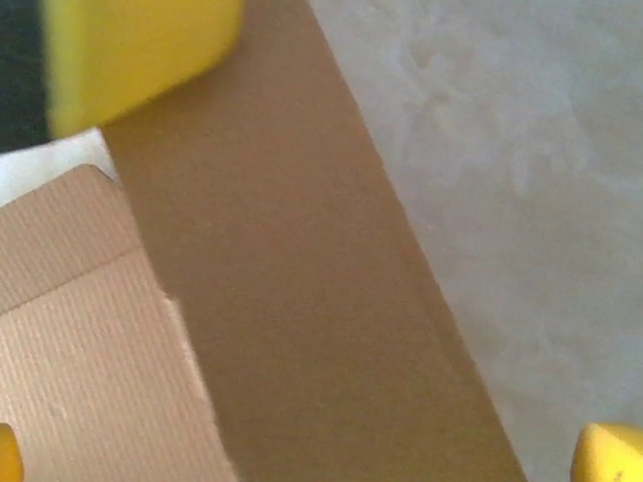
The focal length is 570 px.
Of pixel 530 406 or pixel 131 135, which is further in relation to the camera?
pixel 530 406

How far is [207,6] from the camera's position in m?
0.095

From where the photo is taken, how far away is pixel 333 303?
0.340 feet

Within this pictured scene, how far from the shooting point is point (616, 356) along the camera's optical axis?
0.755 feet

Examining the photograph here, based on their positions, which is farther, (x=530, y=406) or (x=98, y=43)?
(x=530, y=406)

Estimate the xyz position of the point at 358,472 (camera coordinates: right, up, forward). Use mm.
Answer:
(6, -40, 98)

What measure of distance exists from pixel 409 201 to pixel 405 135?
0.029 metres

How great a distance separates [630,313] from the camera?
0.230 metres

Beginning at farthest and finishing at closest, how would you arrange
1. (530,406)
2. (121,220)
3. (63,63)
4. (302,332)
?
(121,220) → (530,406) → (302,332) → (63,63)

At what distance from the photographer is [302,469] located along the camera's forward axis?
0.319 ft

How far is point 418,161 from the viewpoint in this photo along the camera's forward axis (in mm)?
250

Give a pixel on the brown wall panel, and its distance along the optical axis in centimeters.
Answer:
(310,320), 10.3 centimeters

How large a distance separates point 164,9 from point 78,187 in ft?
0.708

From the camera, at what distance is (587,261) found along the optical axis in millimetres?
234

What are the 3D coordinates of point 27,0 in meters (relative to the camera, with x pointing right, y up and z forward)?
(-0.040, 0.033, 0.074)

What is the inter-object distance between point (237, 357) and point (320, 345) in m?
0.015

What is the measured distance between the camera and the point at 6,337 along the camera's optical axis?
282mm

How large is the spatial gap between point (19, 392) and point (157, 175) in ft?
0.756
